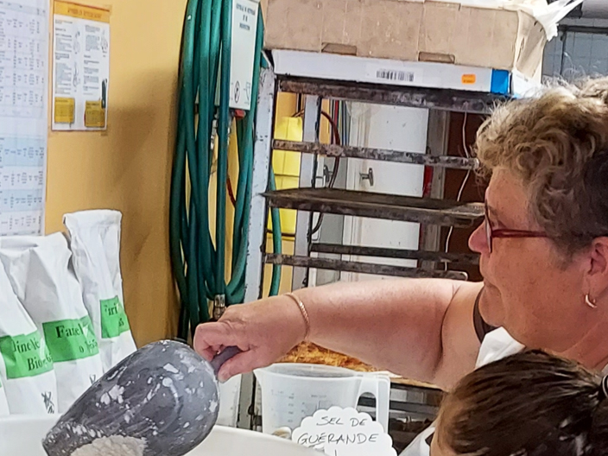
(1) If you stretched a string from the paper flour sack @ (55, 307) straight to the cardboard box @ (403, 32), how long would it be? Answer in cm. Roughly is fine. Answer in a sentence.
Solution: The distance of the paper flour sack @ (55, 307) from the cardboard box @ (403, 32) is about 86 cm.
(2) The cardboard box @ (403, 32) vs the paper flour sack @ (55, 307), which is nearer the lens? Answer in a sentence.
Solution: Of the cardboard box @ (403, 32) and the paper flour sack @ (55, 307), the shallower in depth is the paper flour sack.
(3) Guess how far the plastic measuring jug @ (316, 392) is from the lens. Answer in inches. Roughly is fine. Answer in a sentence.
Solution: In this image, the depth of the plastic measuring jug @ (316, 392) is roughly 126 in.
